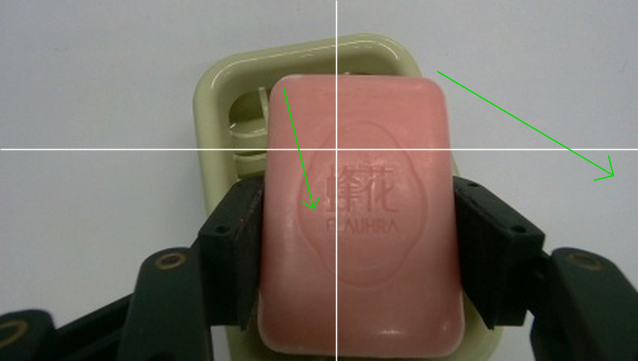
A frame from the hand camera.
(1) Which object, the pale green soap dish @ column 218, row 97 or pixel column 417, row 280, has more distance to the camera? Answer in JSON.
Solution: {"value": "pale green soap dish @ column 218, row 97"}
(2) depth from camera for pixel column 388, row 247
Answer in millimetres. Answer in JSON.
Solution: {"value_mm": 80}
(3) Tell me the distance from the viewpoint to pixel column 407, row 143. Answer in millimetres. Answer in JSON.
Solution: {"value_mm": 85}
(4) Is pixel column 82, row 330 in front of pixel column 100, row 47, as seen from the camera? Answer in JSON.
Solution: {"value": true}
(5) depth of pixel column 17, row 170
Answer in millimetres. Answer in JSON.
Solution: {"value_mm": 136}
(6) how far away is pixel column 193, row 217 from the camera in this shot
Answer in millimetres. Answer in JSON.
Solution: {"value_mm": 135}
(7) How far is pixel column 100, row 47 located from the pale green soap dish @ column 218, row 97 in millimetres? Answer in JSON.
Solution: {"value_mm": 85}
